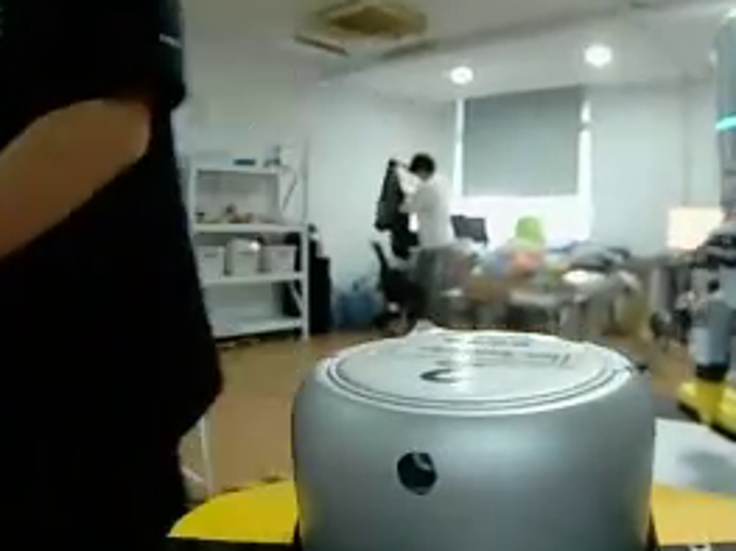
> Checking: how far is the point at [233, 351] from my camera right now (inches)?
roughly 184.0in
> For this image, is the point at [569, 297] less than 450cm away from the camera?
yes
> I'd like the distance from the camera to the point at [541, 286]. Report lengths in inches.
roughly 91.6in
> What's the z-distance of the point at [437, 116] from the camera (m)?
roughly 6.356m
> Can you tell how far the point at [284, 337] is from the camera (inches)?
roughly 207.5in
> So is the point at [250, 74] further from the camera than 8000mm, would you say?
no
